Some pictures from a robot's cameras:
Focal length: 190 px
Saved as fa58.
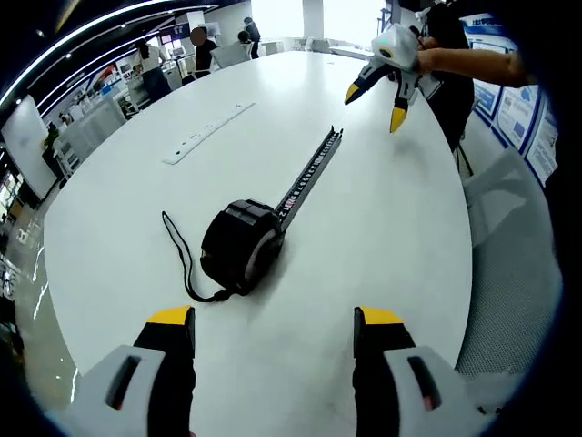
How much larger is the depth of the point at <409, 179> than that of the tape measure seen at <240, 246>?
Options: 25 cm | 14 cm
14 cm

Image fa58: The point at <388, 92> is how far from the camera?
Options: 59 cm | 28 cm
59 cm

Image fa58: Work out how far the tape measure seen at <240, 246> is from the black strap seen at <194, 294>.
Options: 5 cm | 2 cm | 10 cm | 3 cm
10 cm

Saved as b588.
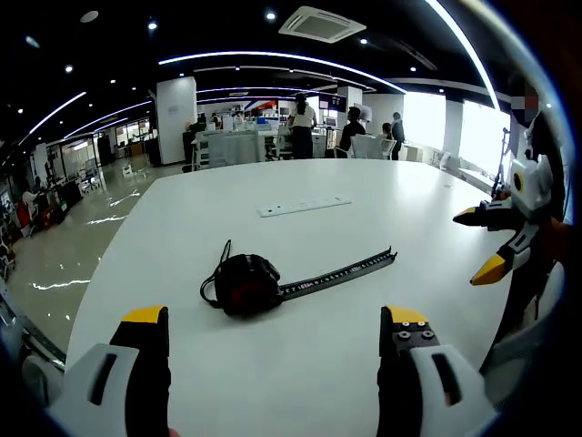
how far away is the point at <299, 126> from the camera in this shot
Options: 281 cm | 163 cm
281 cm

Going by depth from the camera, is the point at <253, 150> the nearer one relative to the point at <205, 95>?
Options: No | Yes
Yes

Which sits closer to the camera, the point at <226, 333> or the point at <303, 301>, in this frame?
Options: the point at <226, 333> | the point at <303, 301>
the point at <226, 333>

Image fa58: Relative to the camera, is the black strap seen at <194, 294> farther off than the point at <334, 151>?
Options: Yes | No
No

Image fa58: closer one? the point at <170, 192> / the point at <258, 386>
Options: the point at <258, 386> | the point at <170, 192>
the point at <258, 386>

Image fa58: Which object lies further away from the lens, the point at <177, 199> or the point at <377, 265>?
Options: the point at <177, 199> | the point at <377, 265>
the point at <177, 199>

